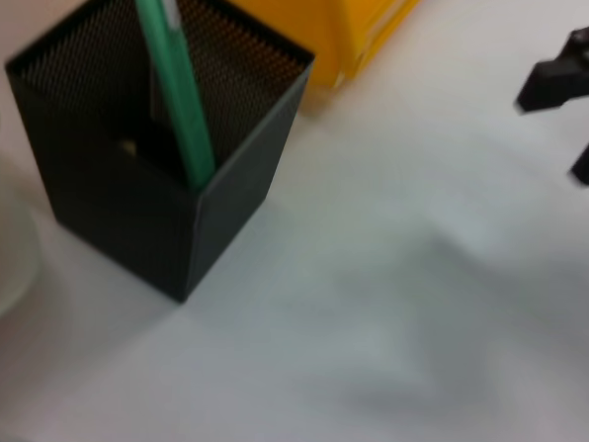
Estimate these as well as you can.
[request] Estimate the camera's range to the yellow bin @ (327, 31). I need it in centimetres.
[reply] 28.3
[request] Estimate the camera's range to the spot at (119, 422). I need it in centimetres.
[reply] 24.1
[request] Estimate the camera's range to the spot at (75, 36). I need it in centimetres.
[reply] 20.4
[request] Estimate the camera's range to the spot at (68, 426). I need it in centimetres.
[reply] 23.7
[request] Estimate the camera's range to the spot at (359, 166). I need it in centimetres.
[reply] 32.2
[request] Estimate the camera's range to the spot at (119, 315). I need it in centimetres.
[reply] 26.1
